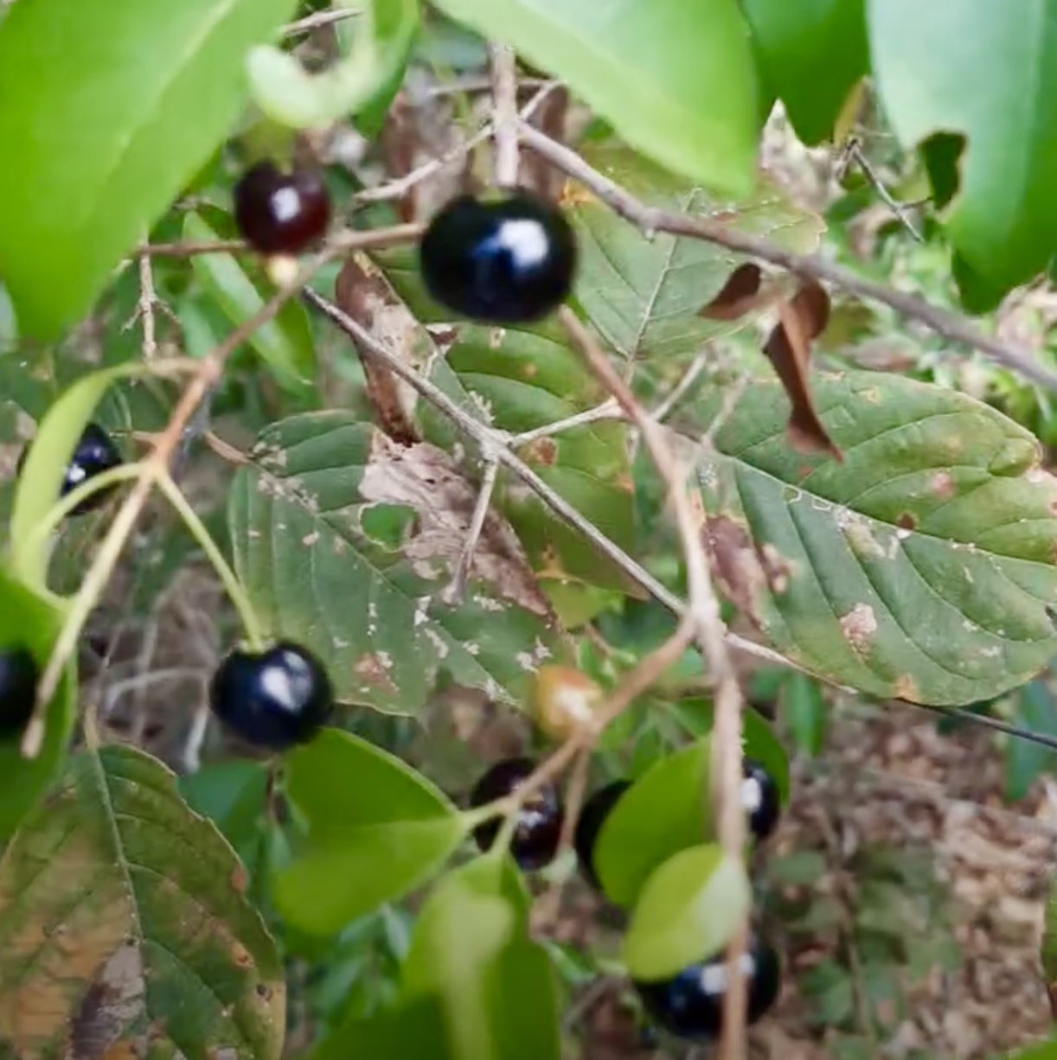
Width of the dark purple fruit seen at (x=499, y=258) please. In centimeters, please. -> 1.0 cm
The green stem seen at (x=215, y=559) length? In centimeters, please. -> 1.4 cm
